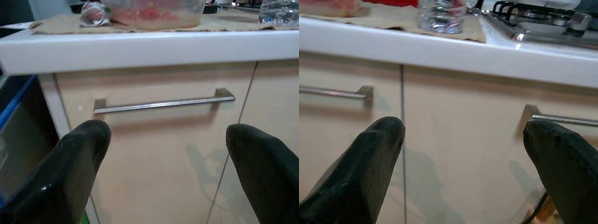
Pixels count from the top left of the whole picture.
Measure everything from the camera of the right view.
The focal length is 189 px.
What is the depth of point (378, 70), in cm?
25.2
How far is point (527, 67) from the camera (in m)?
0.223
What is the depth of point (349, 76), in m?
0.259
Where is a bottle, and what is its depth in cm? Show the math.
Location: (441, 16)
Opposite edges: (418, 17), (464, 17)
Size in pixels = 464 - 418 = 46 px
Physical size ≈ 6.0 cm
Depth = focal length · physical size / size in pixels = 189 · 6.0 / 46 = 24.7 cm
